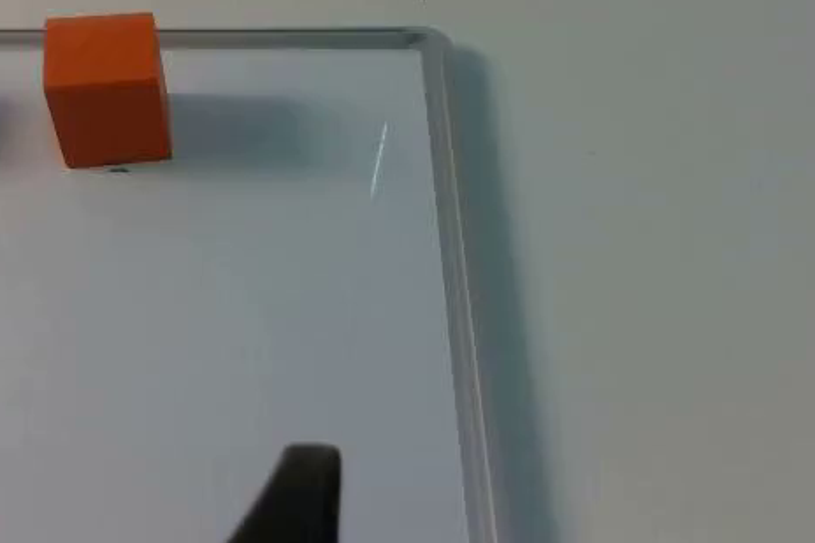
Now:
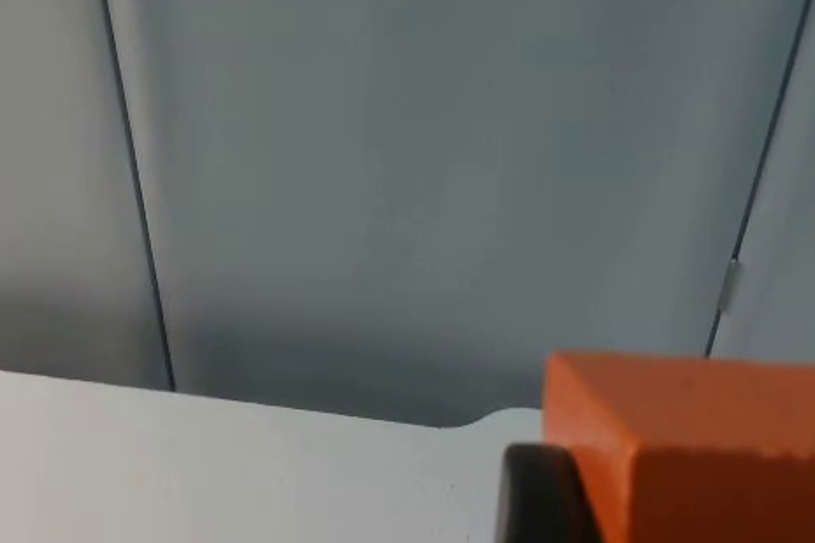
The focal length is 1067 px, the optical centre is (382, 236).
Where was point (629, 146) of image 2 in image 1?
out of view
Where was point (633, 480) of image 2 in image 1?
moved
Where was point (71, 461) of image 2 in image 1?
out of view
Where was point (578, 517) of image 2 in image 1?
on the gripper
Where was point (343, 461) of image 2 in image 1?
out of view
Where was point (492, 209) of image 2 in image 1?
out of view
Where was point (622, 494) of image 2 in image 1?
moved
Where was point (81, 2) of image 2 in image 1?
out of view
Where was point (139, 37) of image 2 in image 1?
out of view
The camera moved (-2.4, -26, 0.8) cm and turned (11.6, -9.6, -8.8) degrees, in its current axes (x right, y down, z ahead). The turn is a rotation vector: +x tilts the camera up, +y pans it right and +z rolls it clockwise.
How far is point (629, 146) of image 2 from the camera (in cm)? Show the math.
Match in image 1: out of view, so can't triangulate
Depth ≈ 64.1 cm
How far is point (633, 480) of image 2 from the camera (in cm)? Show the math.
Match in image 1: it moved, so can't triangulate
Depth ≈ 9.2 cm
